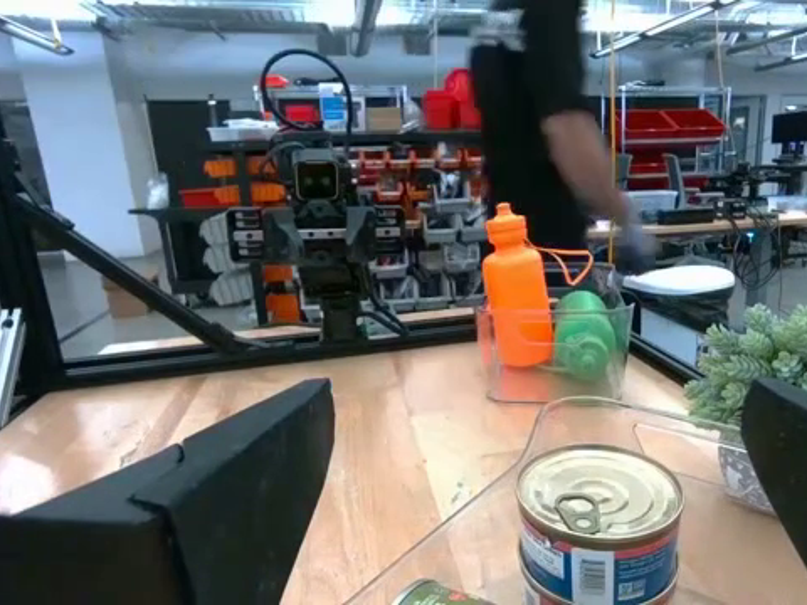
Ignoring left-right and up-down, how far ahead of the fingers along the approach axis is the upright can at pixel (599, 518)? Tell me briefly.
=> 10.8 cm.
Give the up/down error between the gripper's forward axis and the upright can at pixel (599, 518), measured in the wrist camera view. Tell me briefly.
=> 12.7 cm down.
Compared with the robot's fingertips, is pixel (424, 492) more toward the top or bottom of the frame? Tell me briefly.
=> Pixel (424, 492) is closer to the bottom edge than the robot's fingertips.
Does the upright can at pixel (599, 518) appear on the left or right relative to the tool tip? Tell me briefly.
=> Should be right.
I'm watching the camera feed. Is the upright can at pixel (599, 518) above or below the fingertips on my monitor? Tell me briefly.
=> In the picture, the upright can at pixel (599, 518) is below the fingertips.
